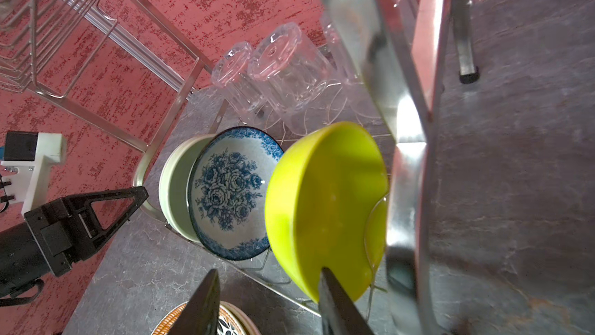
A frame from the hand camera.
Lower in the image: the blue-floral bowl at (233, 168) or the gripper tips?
the gripper tips
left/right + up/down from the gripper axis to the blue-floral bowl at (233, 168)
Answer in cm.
left by 3.3, then down by 4.7
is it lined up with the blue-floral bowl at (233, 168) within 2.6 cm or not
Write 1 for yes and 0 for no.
0
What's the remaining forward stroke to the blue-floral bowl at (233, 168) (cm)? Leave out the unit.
16.5
